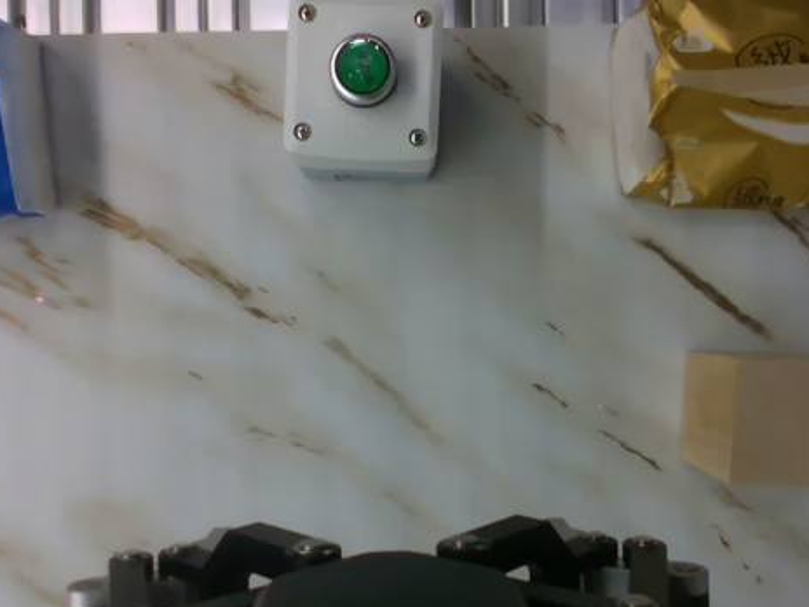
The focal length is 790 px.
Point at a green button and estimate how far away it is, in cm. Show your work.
Position in the image: (360, 61)
Edge pixels: (343, 48), (382, 86)
Apparent size = √((382 − 343)² + (86 − 48)²) = 54 px
True size ≈ 2.3 cm
Depth = focal length × true size / apparent size = 790 × 2.3 / 54 = 33.6 cm
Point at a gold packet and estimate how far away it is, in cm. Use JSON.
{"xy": [759, 121], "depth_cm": 37.2}
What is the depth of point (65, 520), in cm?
42.1
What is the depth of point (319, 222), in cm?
42.3
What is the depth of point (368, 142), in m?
0.352
